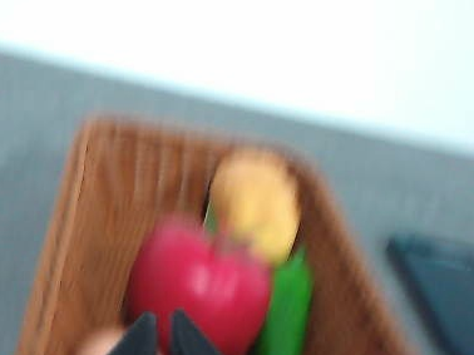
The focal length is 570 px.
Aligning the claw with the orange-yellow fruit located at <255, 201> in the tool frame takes 2.6 inches to the right and 3.1 inches down.
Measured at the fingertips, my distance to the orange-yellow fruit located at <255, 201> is 11.6 inches.
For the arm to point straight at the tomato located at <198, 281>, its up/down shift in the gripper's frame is 3.0 inches down.
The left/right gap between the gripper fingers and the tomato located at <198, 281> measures 0.7 inches to the right.
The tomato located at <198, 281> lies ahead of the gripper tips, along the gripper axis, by 6.0 inches.
